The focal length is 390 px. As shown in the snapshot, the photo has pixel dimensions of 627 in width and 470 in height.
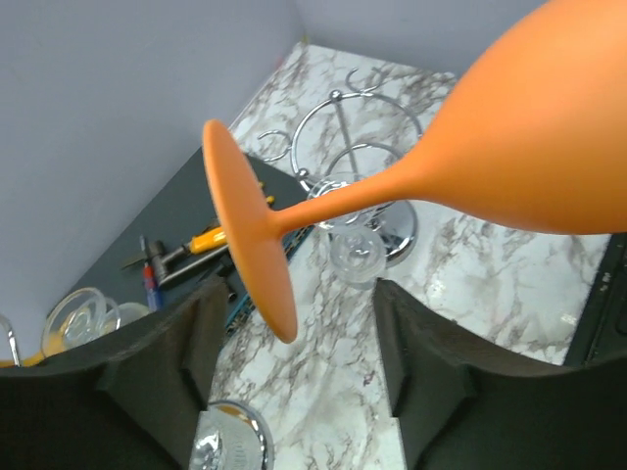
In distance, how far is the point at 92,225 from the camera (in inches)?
26.12

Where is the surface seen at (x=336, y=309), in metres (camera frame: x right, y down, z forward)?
(0.031, 0.108, 0.594)

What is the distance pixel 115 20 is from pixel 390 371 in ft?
2.15

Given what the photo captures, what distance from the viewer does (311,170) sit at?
72.6 centimetres

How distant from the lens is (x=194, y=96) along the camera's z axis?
2.400 feet

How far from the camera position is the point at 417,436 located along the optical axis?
0.302 ft

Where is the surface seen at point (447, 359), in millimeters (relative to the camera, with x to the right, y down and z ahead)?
(25, 23, 73)

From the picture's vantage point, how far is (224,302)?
0.15 meters

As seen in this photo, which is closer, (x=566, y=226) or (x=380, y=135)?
(x=566, y=226)

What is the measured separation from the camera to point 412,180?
0.433 ft

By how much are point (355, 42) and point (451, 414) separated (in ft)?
3.06

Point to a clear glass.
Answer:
(355, 253)

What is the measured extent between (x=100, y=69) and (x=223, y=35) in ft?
0.84

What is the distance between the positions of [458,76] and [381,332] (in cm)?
79.1

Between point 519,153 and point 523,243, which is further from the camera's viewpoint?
point 523,243

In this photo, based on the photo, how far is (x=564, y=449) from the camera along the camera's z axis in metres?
0.04

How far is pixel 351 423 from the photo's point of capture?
1.700ft

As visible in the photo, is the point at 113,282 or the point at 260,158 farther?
the point at 260,158
